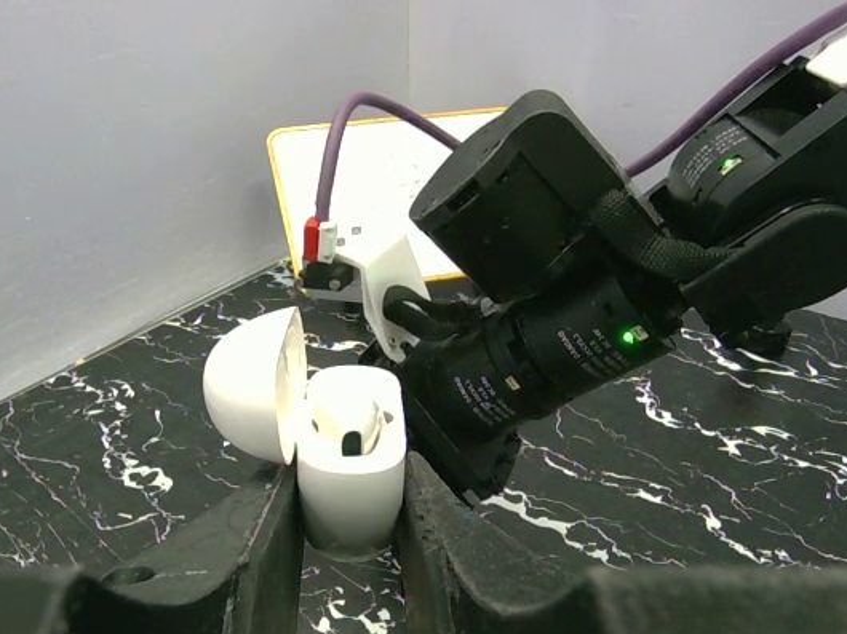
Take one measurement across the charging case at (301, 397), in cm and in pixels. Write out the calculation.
Actual size ≈ 4.7 cm
Endpoints: (242, 325), (397, 514)
Size in the image = √((397 − 242)² + (514 − 325)²) = 244 px
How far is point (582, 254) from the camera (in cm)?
24.1
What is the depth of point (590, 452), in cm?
45.0
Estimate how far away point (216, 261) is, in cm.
70.3
